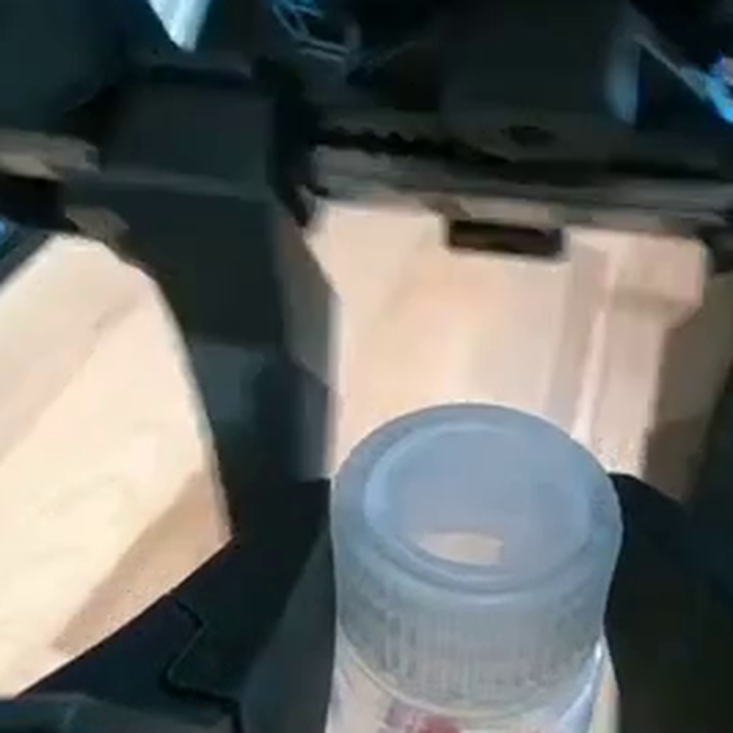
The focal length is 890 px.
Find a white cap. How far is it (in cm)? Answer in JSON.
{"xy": [472, 502], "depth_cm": 9.7}
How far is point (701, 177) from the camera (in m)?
0.123
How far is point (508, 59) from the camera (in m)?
0.114
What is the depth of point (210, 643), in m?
0.066
